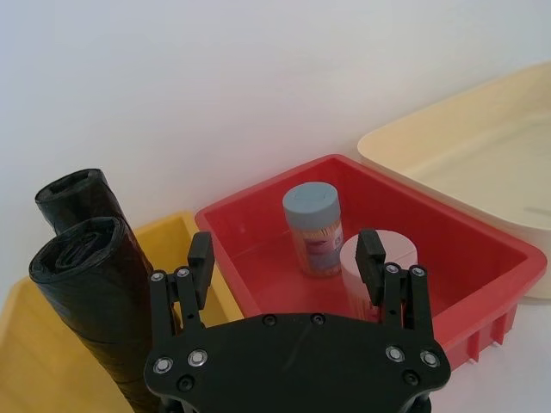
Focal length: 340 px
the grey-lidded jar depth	0.296 m
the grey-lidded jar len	0.090 m
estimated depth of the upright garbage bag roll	0.151 m
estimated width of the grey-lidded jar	0.046 m
